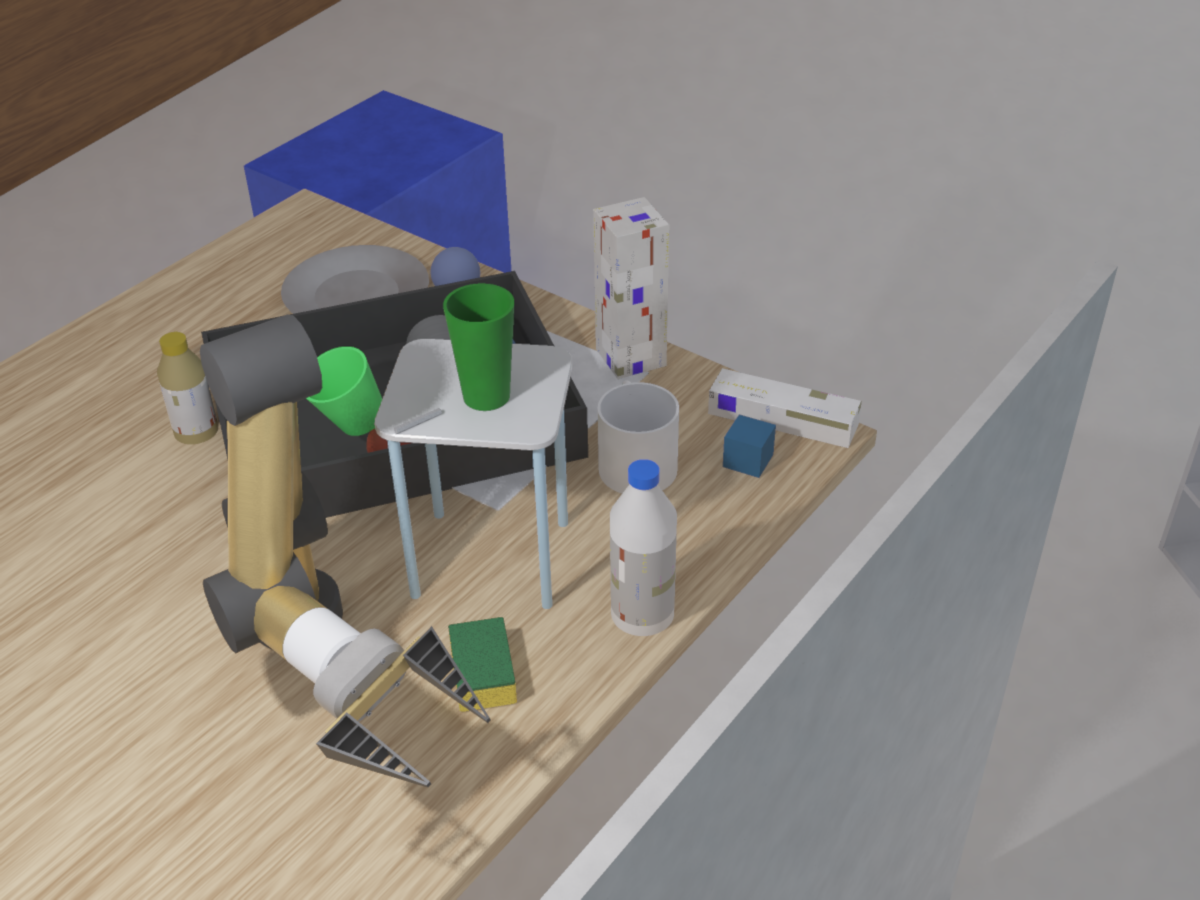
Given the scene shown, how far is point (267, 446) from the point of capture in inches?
46.93

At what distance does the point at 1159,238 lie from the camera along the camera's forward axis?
3512 mm

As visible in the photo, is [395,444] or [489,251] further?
[489,251]

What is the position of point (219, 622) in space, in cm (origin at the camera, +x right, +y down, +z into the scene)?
(-34.1, 15.4, 126.7)

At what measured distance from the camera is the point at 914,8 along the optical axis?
15.008ft

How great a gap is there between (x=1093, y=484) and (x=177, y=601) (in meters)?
1.959

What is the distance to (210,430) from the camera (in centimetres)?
169.0

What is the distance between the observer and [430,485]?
1557 mm

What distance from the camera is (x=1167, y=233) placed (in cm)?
352.9

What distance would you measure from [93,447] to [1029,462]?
1.068 meters

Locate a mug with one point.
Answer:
[630, 446]

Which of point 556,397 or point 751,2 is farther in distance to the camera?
point 751,2

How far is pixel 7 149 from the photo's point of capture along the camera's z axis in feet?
12.200

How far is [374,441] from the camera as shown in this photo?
5.261 ft

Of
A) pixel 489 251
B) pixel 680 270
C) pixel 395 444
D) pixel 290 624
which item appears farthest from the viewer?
pixel 680 270

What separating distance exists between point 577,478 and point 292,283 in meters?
0.550

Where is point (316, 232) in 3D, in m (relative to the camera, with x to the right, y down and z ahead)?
(-0.410, -0.314, 2.046)

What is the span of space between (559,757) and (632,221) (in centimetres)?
65.0
